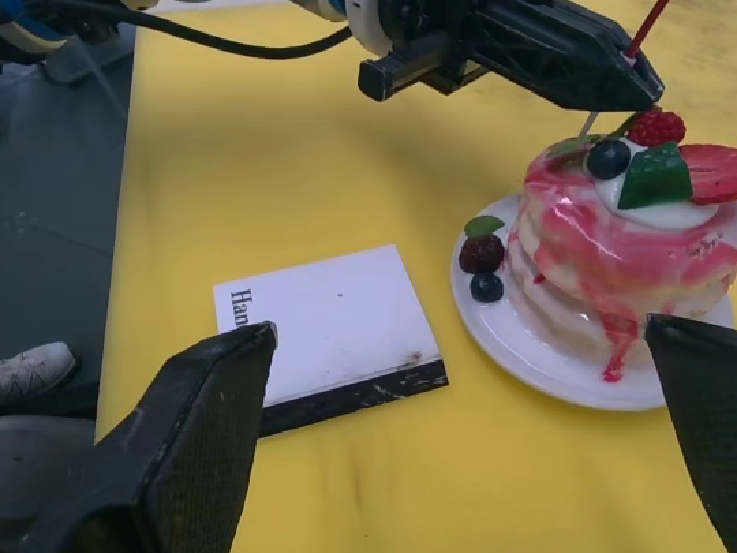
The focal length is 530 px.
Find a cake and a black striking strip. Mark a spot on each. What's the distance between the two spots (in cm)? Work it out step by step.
Cake: pixel (633, 227), depth ~ 17.4 cm
Black striking strip: pixel (404, 384), depth ~ 21.0 cm
Gap across the image ~ 9.6 cm
Depth gap = 21.0 - 17.4 = 3.6 cm
Total distance = sqrt(gap across the image**2 + depth gap**2) = sqrt(9.6**2 + 3.6**2) = 10.3 cm
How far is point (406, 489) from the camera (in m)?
0.19
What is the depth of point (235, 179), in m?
0.28
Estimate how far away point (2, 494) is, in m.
0.33
